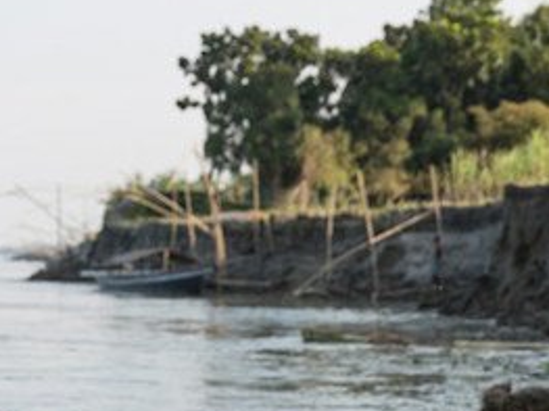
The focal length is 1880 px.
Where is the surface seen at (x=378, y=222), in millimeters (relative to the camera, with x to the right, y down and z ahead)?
(2681, 428, 48273)

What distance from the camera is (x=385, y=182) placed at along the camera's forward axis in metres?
58.0

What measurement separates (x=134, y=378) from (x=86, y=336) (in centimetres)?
965

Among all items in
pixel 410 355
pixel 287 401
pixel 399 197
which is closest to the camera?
pixel 287 401

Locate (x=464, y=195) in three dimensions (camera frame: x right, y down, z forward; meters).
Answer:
(4.70, -0.26, 46.46)

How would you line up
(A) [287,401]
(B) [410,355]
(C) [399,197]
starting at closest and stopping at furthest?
(A) [287,401], (B) [410,355], (C) [399,197]

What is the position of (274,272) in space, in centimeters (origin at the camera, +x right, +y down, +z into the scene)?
(0, 186, 5225)

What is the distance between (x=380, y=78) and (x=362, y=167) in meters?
4.40

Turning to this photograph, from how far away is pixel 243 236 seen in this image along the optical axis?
179ft

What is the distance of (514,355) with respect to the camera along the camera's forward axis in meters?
23.1

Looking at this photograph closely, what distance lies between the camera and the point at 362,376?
2017 centimetres

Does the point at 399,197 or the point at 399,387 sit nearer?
the point at 399,387

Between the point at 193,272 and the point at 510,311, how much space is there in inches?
744

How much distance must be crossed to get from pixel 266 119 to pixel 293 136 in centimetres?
223

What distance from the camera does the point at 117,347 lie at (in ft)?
89.8

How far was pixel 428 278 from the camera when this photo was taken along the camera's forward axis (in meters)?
44.0

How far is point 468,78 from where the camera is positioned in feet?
200

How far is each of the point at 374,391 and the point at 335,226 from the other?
31878mm

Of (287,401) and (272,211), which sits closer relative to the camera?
(287,401)

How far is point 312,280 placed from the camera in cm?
4729

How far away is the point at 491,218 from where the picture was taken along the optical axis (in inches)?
1632

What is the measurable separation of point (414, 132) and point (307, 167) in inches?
177
